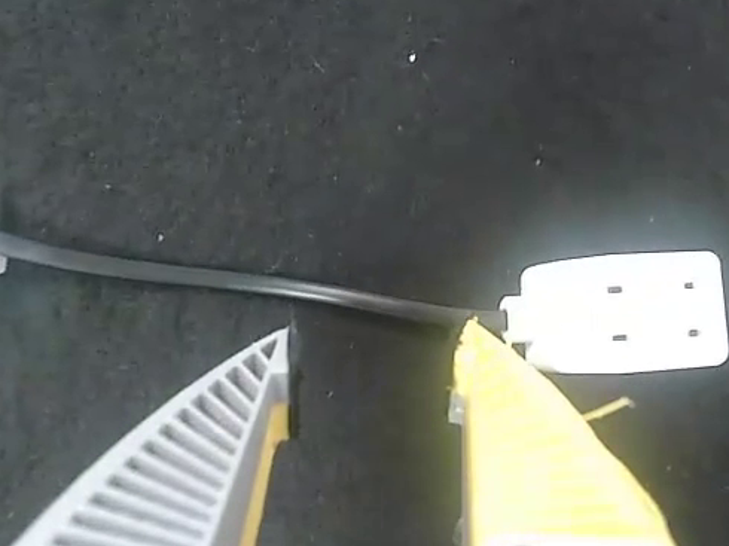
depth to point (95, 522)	8 cm
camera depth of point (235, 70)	18 cm
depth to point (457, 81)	19 cm
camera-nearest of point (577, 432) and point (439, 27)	point (577, 432)
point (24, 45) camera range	17 cm
